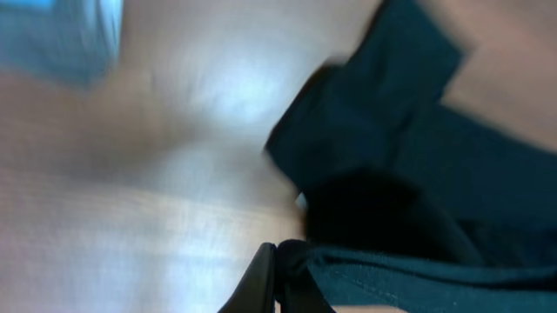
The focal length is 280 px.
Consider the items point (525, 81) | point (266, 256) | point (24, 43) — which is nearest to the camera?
point (266, 256)

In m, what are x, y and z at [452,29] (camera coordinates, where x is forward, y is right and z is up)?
(0.397, 0.246, 0.183)

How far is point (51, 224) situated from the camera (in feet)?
0.93

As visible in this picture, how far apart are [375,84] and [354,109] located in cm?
4.4

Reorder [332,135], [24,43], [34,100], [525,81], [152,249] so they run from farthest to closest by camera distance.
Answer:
1. [525,81]
2. [332,135]
3. [152,249]
4. [34,100]
5. [24,43]

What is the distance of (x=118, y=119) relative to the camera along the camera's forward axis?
282 millimetres

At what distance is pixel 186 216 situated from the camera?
328 mm

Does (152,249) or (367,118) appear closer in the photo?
(152,249)

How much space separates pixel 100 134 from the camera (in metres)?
0.28

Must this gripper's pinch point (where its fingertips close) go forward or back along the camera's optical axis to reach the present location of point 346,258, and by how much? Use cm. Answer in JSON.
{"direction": "forward", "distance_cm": 13.9}

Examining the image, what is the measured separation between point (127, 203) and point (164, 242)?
6.2cm

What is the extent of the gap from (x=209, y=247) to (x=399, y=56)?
350mm

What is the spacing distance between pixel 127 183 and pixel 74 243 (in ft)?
0.28

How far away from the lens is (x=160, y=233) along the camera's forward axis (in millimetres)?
322

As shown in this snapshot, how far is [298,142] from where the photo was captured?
1.163 feet

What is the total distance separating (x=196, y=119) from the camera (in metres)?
0.31

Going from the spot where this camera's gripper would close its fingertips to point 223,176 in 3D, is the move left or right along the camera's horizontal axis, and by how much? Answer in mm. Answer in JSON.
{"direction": "left", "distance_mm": 65}

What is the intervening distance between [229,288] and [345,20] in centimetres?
36.9

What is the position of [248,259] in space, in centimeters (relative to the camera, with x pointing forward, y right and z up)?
(36.9, -4.1, -13.3)

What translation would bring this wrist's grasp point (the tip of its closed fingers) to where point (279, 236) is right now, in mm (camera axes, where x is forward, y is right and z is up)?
(281, 1, -71)

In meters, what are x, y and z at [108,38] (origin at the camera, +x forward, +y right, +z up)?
(0.236, -0.144, 0.100)

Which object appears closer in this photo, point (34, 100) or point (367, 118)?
point (34, 100)

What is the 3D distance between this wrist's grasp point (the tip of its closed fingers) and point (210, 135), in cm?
24.1

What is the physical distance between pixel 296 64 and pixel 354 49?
81mm

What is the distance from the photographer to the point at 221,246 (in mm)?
351

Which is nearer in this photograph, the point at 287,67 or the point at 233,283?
the point at 287,67

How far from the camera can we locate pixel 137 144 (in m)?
0.29
